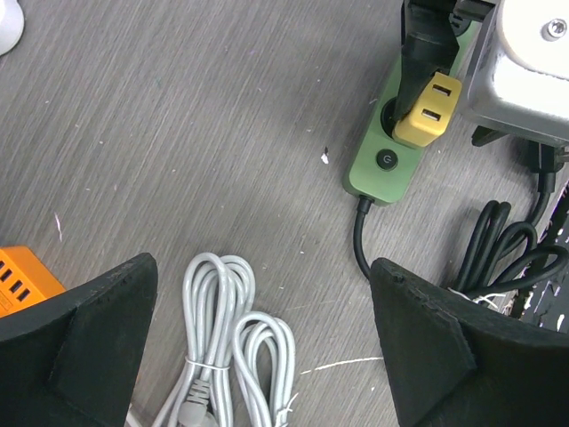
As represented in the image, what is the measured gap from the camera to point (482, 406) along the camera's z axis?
0.07 meters

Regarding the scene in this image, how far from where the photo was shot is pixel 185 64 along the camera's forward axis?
0.33 m

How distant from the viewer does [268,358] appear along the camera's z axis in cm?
32.1

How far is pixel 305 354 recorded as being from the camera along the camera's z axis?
32.4cm

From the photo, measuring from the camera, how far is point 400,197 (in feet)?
0.99

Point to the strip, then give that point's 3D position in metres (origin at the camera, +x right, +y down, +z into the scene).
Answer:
(382, 164), at (0.075, -0.038, 0.299)

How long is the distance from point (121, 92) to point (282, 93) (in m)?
0.14

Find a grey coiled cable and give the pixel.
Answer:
(229, 338)

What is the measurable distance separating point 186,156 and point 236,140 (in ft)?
0.15

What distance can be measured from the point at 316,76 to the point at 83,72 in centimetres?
20.8

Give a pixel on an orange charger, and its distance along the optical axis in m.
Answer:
[10,280], 0.295 m

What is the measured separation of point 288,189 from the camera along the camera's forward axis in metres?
0.33

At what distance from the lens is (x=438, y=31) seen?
7.47 inches

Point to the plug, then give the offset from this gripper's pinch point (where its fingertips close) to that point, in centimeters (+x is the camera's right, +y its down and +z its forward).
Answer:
(427, 108), offset (10.2, -8.7, 10.6)

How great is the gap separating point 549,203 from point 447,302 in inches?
11.70

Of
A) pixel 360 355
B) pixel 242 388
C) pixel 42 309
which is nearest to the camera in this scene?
pixel 42 309

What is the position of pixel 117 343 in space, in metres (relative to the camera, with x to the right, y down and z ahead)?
(-0.048, 0.037, 0.107)

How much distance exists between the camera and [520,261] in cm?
30.1

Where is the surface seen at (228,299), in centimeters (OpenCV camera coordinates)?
(-4.5, 6.7, 30.0)

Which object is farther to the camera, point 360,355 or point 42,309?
point 360,355

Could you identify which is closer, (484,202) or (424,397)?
(424,397)
